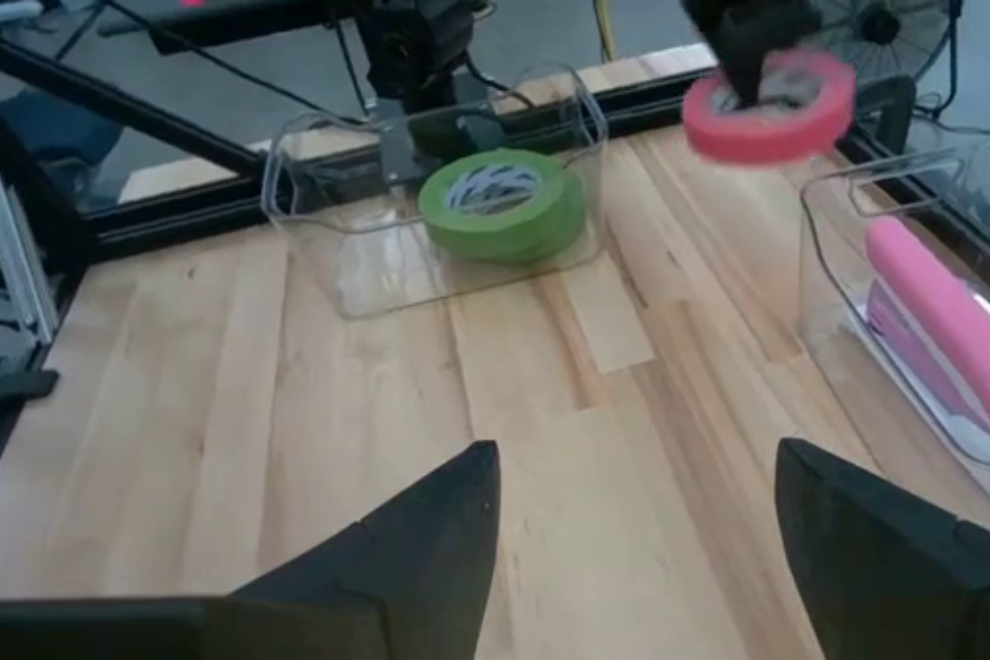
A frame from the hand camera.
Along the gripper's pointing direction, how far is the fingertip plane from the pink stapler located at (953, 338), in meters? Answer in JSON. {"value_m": 0.233}
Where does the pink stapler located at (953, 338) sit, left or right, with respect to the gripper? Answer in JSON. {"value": "right"}
